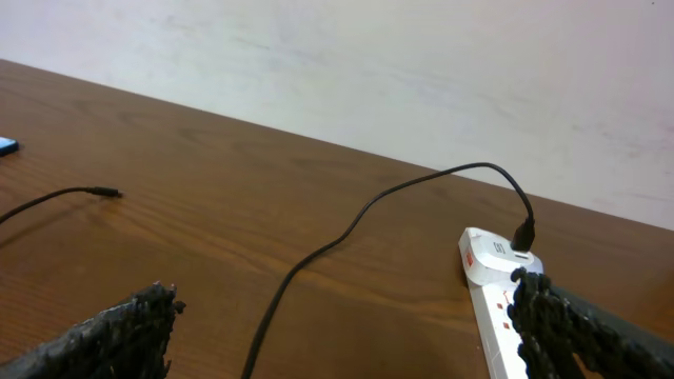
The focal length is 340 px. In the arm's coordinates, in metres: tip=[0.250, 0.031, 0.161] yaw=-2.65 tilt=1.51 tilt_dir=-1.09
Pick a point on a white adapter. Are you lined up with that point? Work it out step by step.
White adapter: pixel (490, 259)
Going straight down, the gripper lands: below the picture
Gap right in the picture ≈ 0.171 m
Gap up in the picture ≈ 0.190 m
Picture right, in the arm's axes = (cos(yaw), sin(yaw)) = (cos(-2.65), sin(-2.65)) = (-0.882, -0.472)
Picture up, in the arm's axes = (-sin(yaw), cos(yaw)) = (0.472, -0.882)
Move = gap right * picture right + gap up * picture up = 0.171 * (-0.882, -0.472) + 0.190 * (0.472, -0.882) = (-0.061, -0.248) m
Target = tip + move = (0.250, 0.031) + (-0.061, -0.248) = (0.189, -0.217) m
Length of the move = sqrt((-0.061)^2 + (-0.248)^2) = 0.255 m
Lined up (within 0.02 m)? 0.255 >= 0.02, so no
